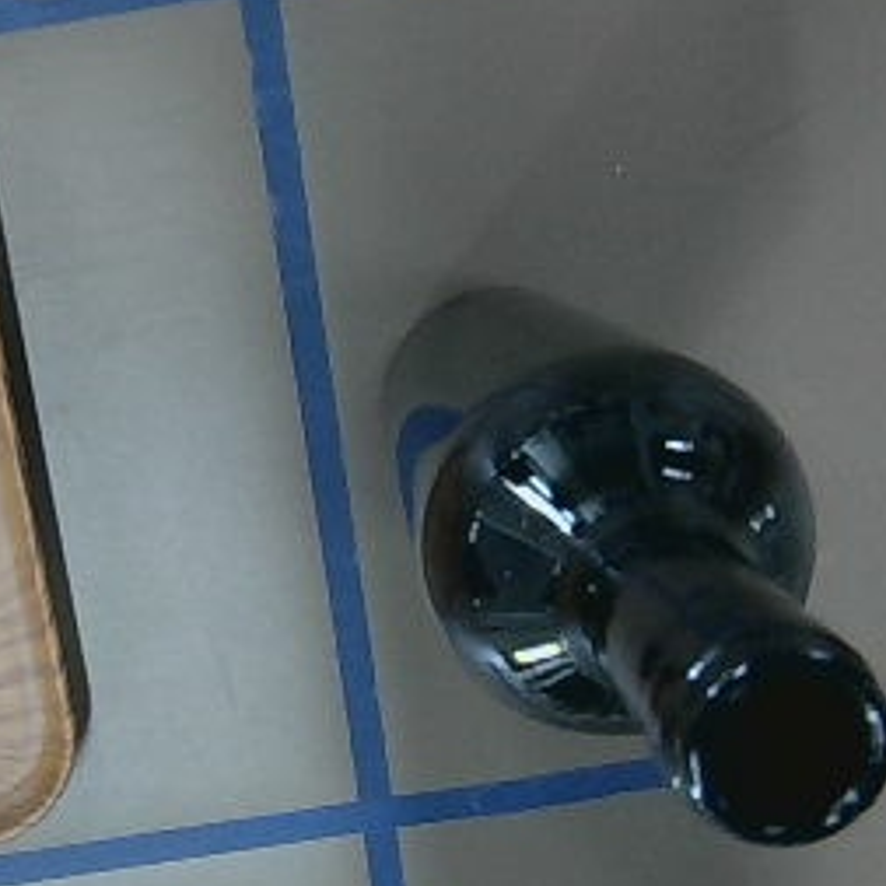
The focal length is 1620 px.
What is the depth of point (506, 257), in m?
0.441
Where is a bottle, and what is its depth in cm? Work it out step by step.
Position in the image: (607, 506)
Endpoints: (551, 724), (741, 393)
Apparent size = √((741 - 551)² + (724 - 393)²) = 382 px
Physical size ≈ 6.9 cm
Depth = focal length × physical size / apparent size = 1620 × 6.9 / 382 = 29.3 cm
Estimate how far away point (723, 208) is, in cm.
43.8
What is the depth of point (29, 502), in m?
0.455
